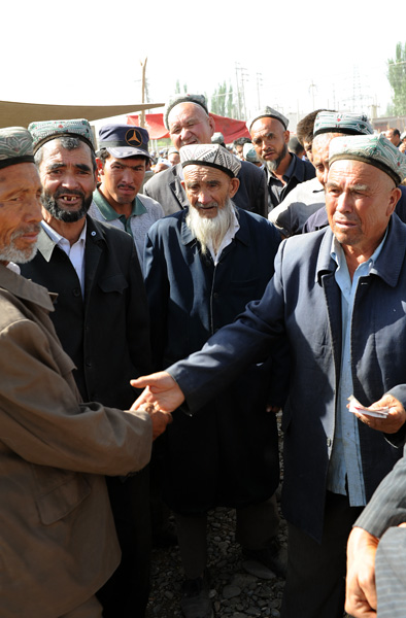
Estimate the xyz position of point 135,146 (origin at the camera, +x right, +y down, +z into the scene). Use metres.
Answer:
(-0.47, -1.13, 3.94)

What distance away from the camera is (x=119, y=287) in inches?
110

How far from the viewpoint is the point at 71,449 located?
5.94 feet

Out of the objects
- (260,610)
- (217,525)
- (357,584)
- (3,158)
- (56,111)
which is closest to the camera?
(357,584)

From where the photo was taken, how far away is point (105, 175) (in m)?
3.91

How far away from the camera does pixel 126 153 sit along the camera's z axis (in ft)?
12.6

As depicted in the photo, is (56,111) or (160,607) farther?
(56,111)

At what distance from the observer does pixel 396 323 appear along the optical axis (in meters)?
2.14

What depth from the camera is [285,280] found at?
8.16 ft

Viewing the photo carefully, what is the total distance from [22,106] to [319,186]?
18.9 ft

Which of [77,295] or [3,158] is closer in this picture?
[3,158]

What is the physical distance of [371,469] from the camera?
87.5 inches

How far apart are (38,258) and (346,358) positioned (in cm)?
151

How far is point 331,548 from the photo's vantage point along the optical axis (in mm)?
2389

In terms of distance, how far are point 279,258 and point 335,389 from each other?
0.66m

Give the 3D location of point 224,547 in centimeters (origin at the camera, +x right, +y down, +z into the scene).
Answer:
(13, 149, 354)

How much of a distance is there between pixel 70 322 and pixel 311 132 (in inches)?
111

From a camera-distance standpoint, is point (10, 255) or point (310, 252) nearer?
point (10, 255)

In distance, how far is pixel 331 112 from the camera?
11.7ft

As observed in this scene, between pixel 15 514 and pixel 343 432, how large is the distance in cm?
129

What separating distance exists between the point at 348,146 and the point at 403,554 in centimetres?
149

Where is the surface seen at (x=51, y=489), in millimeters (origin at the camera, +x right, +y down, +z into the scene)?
(-486, 578, 1816)

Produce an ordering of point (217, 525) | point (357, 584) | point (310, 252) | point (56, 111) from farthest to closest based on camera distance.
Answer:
point (56, 111)
point (217, 525)
point (310, 252)
point (357, 584)
